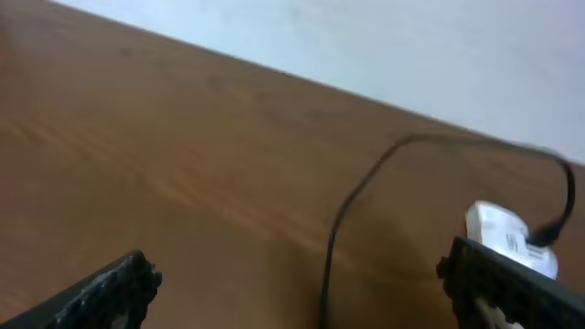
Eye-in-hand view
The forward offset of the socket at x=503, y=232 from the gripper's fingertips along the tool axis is 17.4 centimeters.
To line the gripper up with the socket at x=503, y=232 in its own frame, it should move 21.7 centimeters right and 11.8 centimeters down.
